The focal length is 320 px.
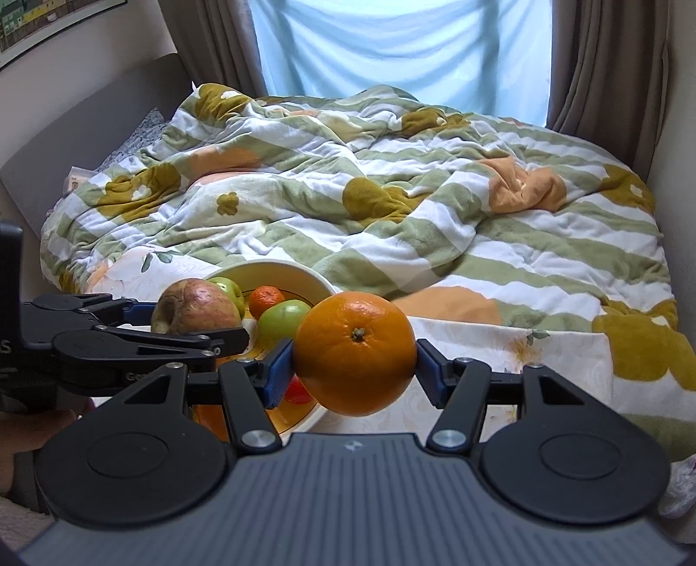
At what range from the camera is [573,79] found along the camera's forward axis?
762mm

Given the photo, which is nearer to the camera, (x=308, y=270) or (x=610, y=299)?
(x=308, y=270)

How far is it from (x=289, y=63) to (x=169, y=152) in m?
0.753

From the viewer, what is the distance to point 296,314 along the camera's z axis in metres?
0.247

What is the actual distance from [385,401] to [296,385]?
0.440ft

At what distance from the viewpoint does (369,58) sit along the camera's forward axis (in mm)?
1170

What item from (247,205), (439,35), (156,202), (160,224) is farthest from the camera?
(439,35)

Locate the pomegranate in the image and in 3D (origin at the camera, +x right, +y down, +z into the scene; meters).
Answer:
[196, 307], at (-0.100, 0.026, 0.191)

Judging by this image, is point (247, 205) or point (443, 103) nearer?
point (247, 205)

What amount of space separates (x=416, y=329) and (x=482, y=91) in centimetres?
119.5

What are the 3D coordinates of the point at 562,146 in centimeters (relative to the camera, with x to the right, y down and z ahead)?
(64.2, -37.1, 79.0)

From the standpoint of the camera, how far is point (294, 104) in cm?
114.9

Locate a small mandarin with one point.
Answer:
[266, 301]

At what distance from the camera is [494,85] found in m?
1.053

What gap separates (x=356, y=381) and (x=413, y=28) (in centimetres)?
134.6

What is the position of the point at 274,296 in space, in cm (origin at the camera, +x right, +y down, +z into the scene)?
(-7.0, 2.6, 28.6)

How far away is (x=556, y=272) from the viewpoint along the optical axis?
1.647 feet

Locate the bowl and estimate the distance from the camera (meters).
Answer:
(305,272), 0.300 meters

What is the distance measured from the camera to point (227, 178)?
77.6 centimetres

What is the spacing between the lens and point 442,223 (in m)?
0.556
